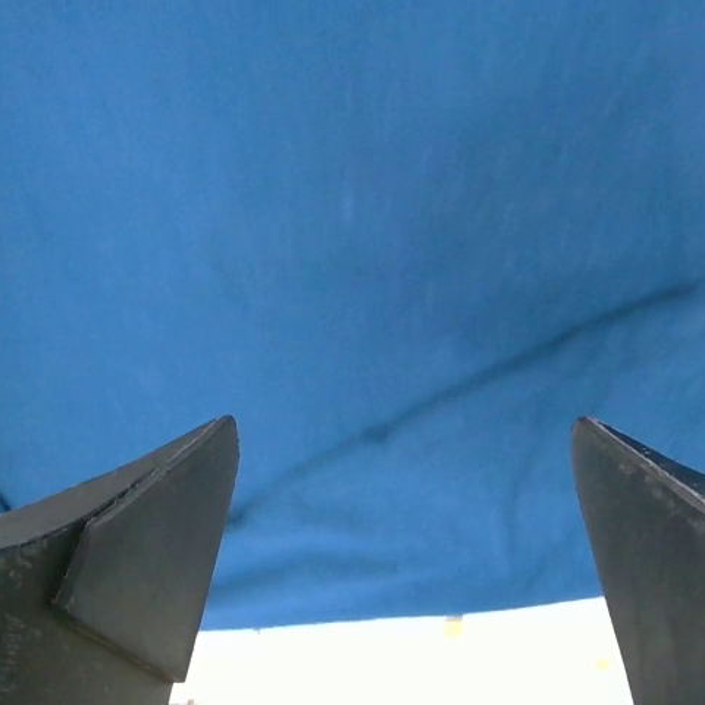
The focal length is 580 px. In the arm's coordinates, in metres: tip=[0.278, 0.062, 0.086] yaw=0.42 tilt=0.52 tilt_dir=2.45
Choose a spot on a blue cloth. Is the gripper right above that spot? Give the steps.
Blue cloth: at (407, 234)
Where the gripper would land: (454, 328)
Error right in the image ≈ -0.018 m
Error up in the image ≈ 0.035 m
Image right, in the arm's axes = (cos(yaw), sin(yaw)) = (cos(0.42), sin(0.42)) = (0.913, 0.408)
Image up, in the arm's axes = (-sin(yaw), cos(yaw)) = (-0.408, 0.913)
Move = error right × image right + error up × image up = -0.018 × (0.913, 0.408) + 0.035 × (-0.408, 0.913) = (-0.031, 0.025) m
New position = tip + move = (0.278, 0.062) + (-0.031, 0.025) = (0.247, 0.087) m
Distance to move = √((-0.031)² + 0.025²) = 0.040 m
Lined up (within 0.02 m)? 0.040 ≥ 0.02, so no
